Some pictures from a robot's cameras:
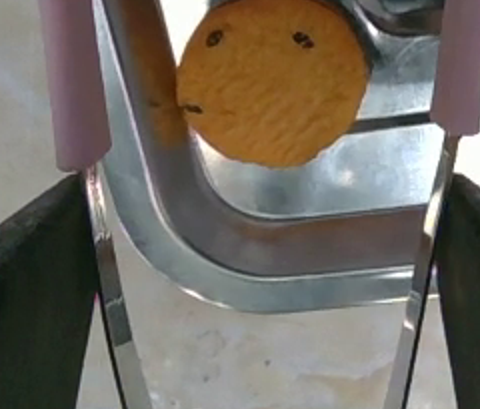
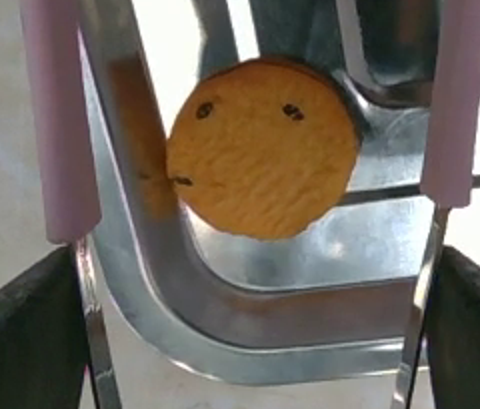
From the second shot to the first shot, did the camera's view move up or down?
down

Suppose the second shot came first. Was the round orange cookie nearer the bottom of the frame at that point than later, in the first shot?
yes

